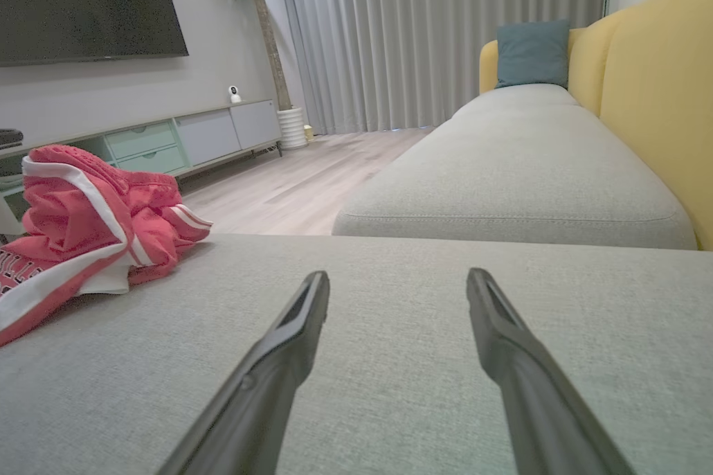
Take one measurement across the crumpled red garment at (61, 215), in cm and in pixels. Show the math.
Actual size ≈ 14.6 cm
Opposite edges: (33, 150), (95, 293)
Apparent size = √((95 - 33)² + (293 - 150)²) = 156 px
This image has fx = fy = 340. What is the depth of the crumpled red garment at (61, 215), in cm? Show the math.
Distance = focal length × actual size / apparent size = 340 × 14.6 / 156 = 31.8 cm
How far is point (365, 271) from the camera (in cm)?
31.2
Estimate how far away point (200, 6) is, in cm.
258.1
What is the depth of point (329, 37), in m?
3.50
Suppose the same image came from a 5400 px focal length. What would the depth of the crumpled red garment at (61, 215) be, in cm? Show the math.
Distance = focal length × actual size / apparent size = 5400 × 14.6 / 156 = 505.4 cm
